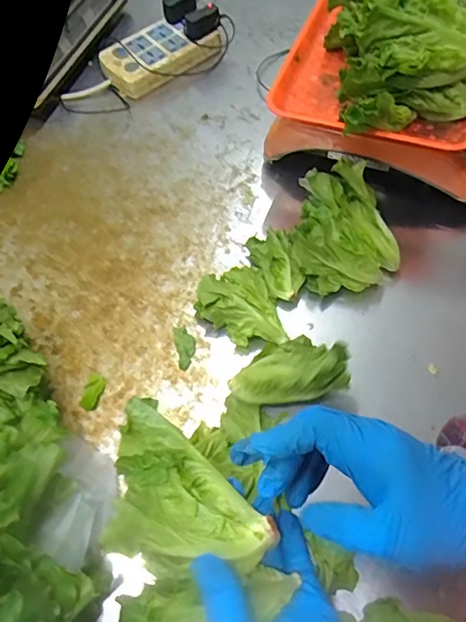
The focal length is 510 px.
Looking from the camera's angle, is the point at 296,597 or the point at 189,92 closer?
the point at 296,597

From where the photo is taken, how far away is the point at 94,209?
0.68 metres

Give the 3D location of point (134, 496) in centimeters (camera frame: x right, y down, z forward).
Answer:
(-6.5, 12.3, 33.4)

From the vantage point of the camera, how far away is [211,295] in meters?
0.55

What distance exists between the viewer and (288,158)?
67.6 centimetres

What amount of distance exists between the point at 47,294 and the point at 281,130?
0.35 m

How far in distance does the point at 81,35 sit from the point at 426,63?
1.825 ft

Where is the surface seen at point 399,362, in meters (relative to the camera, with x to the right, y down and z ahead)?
(0.181, 0.056, 0.551)

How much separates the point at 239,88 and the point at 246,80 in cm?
1.6

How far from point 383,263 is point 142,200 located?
326 mm

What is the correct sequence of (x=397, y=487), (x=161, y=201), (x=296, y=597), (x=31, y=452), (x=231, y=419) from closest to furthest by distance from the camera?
(x=397, y=487) → (x=296, y=597) → (x=31, y=452) → (x=231, y=419) → (x=161, y=201)

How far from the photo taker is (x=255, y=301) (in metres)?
0.55

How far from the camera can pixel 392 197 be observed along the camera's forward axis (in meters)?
0.66

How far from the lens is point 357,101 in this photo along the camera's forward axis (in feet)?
1.73

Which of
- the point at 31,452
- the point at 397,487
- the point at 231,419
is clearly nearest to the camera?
the point at 397,487

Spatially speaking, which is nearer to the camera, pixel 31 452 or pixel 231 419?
pixel 31 452

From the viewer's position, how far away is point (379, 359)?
55.6 centimetres

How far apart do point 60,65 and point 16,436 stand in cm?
58.8

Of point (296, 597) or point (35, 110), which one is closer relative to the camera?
point (296, 597)

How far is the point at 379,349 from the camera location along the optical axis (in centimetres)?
55.9

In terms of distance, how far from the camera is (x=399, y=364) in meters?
0.55

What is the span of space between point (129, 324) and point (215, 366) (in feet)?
0.38

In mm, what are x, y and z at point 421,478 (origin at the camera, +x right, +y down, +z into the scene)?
(107, 95, 288)
